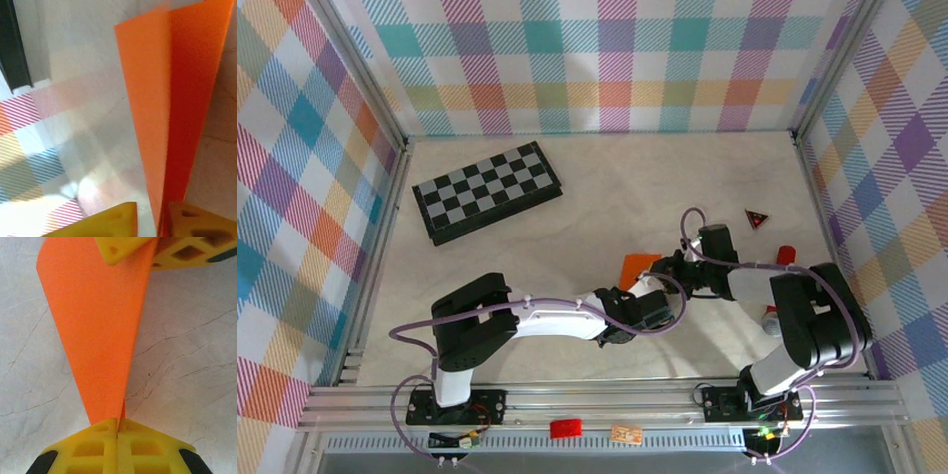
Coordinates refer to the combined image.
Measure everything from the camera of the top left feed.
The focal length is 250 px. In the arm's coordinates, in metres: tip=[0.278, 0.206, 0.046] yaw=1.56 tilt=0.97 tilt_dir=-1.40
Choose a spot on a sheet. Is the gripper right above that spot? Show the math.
Sheet: at (185, 93)
Where the gripper would land: (222, 171)
Error right in the picture ≈ -0.011 m
Error up in the picture ≈ 0.038 m
Picture right, in the arm's axes = (cos(yaw), sin(yaw)) = (cos(1.56), sin(1.56)) = (0.011, 1.000)
Picture up, in the arm's axes = (-sin(yaw), cos(yaw)) = (-1.000, 0.011)
Move = error right × picture right + error up × picture up = -0.011 × (0.011, 1.000) + 0.038 × (-1.000, 0.011) = (-0.038, -0.011) m
Goal = tip + move = (0.278, 0.206) + (-0.038, -0.011) = (0.240, 0.195) m
Length of the move = √((-0.038)² + (-0.011)²) = 0.040 m
Lined up (within 0.02 m)? 0.040 ≥ 0.02, so no
